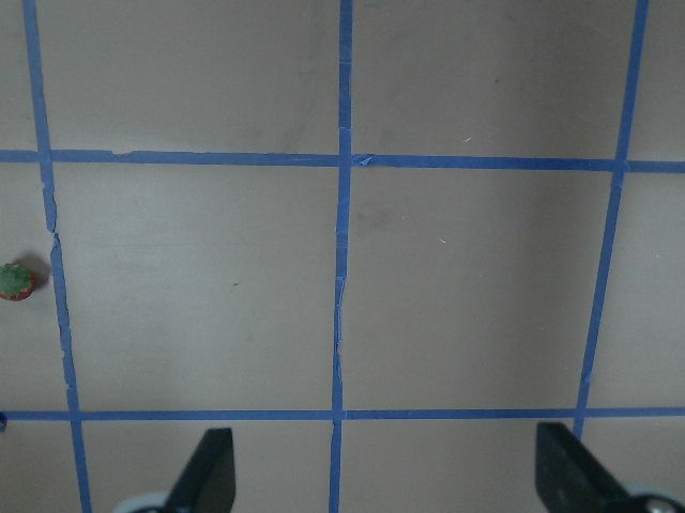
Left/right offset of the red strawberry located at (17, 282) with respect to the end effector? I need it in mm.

276 mm left

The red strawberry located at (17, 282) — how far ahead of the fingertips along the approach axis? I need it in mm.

About 237 mm

